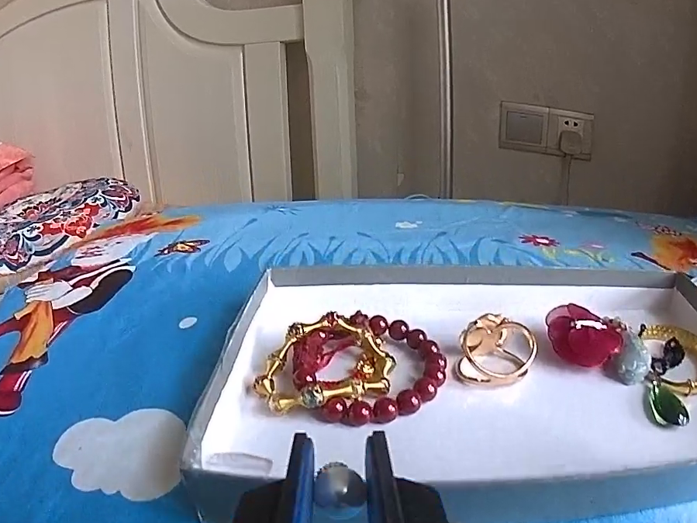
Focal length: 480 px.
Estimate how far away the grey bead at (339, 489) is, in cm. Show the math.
Actual span ≈ 1.2 cm
Endpoints: (332, 510), (348, 466)
Span in the image = √((348 − 332)² + (510 − 466)²) = 47 px
Distance = focal length × actual span / span in the image = 480 × 1.2 / 47 = 12.3 cm
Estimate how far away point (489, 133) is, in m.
0.772
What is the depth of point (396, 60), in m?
0.749
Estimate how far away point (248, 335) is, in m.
0.250
